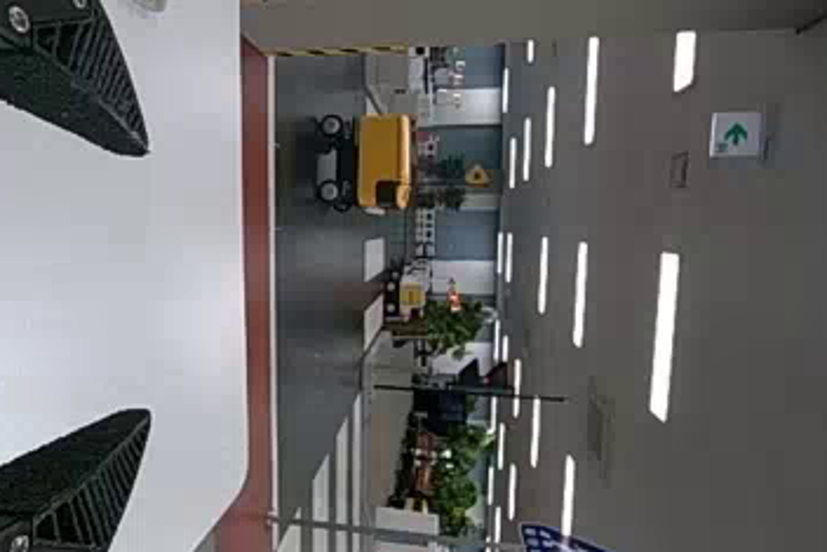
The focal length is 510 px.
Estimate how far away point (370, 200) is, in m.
4.133
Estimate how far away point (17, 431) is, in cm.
31.2
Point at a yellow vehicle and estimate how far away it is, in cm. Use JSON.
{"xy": [370, 144], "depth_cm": 409.4}
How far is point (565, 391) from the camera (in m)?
6.876
